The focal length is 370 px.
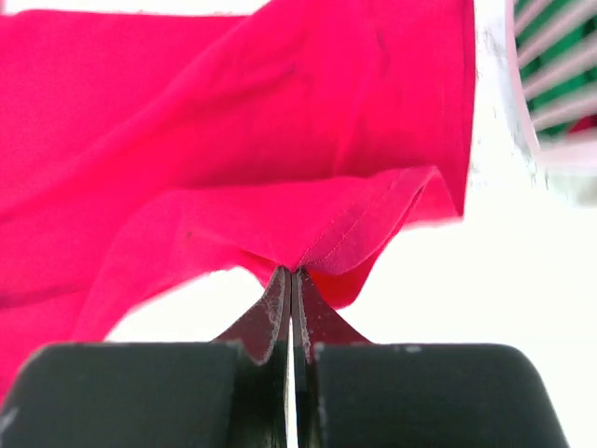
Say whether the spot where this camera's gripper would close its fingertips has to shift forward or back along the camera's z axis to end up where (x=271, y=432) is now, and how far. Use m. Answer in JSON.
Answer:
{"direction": "back", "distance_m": 0.084}

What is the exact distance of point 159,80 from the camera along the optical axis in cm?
30.7

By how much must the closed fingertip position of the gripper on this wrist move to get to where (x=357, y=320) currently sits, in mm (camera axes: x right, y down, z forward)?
(52, 59, 154)

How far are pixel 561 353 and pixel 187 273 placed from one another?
0.311m

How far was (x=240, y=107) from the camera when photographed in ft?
0.995

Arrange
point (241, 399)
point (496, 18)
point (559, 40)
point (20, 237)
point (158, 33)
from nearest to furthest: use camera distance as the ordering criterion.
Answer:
point (241, 399), point (559, 40), point (496, 18), point (158, 33), point (20, 237)

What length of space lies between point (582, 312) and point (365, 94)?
243 millimetres

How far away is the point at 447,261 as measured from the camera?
0.961 feet

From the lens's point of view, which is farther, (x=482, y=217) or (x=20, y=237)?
(x=20, y=237)

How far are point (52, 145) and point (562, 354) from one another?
46.4 centimetres

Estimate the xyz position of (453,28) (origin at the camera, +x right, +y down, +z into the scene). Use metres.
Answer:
(0.123, -0.154, 0.283)

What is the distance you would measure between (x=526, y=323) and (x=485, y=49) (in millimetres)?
219

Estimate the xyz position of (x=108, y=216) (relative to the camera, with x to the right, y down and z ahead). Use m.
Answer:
(-0.166, -0.008, 0.320)

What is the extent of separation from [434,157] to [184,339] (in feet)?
0.856

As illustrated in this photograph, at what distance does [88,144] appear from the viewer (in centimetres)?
31.6

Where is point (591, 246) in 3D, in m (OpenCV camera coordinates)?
(0.230, 0.017, 0.281)

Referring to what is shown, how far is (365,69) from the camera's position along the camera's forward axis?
29.0cm

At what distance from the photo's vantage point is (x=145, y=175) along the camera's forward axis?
314 mm

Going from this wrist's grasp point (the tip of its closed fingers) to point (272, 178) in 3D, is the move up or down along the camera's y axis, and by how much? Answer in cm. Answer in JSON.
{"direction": "up", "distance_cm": 5.9}

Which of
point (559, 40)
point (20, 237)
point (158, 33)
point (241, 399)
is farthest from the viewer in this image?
point (20, 237)

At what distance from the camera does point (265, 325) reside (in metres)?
0.087

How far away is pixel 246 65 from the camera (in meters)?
0.299

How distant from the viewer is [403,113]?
0.952ft

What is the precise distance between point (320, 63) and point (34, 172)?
0.269 meters

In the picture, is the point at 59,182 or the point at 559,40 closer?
the point at 559,40

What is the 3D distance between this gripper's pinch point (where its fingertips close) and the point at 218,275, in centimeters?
17.9

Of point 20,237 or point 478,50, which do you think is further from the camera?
point 20,237
